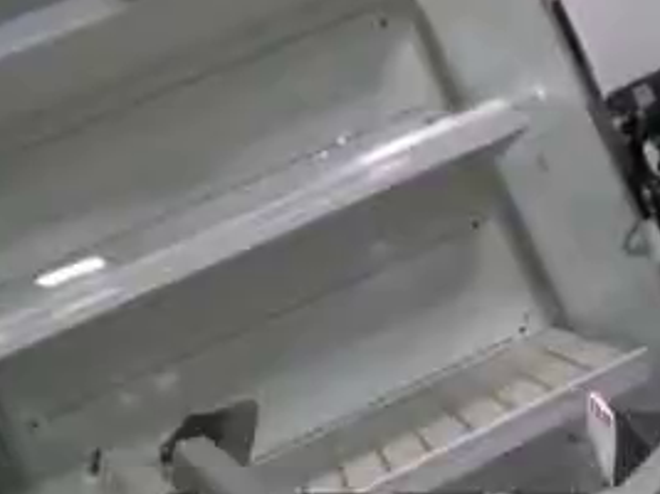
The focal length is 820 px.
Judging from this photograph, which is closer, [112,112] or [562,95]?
[562,95]

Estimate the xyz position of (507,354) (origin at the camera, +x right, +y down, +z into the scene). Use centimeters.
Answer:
(28.1, 16.8, 127.6)

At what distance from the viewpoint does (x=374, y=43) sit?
139.3 centimetres

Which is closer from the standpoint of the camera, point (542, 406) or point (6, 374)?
point (542, 406)

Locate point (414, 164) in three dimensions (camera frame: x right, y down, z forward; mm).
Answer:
(106, -104, 1012)

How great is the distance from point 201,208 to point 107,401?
34.0cm

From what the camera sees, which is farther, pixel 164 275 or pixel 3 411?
pixel 3 411

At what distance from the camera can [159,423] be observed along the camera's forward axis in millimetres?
1319

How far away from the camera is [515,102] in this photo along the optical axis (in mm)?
1031

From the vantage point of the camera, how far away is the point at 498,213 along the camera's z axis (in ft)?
4.478

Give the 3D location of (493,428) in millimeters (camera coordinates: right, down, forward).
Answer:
(197, 217, 977)

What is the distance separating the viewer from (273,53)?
4.539ft

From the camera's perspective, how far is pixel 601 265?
1077mm

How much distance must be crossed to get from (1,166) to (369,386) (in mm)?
695

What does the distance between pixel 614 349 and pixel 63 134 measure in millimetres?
919

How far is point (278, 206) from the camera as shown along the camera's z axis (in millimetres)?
1006

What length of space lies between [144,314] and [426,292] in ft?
1.505

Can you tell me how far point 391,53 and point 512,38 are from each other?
0.389m

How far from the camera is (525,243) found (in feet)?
4.426

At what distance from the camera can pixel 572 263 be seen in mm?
1177

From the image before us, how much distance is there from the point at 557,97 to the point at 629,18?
29.94 inches
